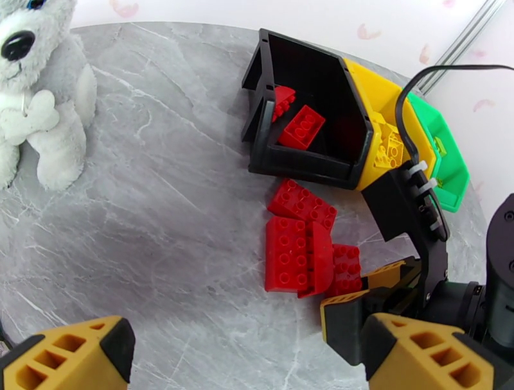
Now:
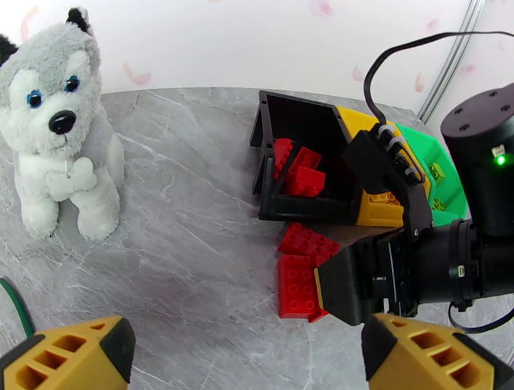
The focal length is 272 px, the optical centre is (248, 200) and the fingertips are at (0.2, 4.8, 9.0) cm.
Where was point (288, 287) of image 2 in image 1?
[279, 256]
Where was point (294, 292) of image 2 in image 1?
[285, 263]
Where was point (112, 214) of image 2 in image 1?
[76, 158]
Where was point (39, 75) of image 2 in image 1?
out of view
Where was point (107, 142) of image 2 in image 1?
[77, 73]
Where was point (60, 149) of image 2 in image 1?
[13, 80]
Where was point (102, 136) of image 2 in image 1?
[70, 65]
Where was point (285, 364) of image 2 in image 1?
[269, 346]
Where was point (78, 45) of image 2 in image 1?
out of view
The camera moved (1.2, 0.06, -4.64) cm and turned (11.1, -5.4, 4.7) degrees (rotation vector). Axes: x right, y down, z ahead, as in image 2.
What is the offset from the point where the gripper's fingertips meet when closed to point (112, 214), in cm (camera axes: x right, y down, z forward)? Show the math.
Match in image 1: (76, 158)
Lens distortion: too large to triangulate
Depth by eye ≈ 25.7 cm
Right of the camera ≈ -14.3 cm
Down from the camera ≈ 1.4 cm
Offset = (right, down, depth) - fingertips = (-14.3, 1.4, 25.7) - (0.2, 4.8, 9.0) = (-14.5, -3.4, 16.7) cm
Between the fingers? no
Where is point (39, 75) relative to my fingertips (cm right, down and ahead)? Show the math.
Match in image 1: out of view, so can't triangulate
Depth by eye ≈ 12.3 cm
Right of the camera ≈ -14.4 cm
Down from the camera ≈ -8.6 cm
Offset = (right, down, depth) - fingertips = (-14.4, -8.6, 12.3) - (0.2, 4.8, 9.0) = (-14.6, -13.4, 3.3) cm
Between the fingers? no
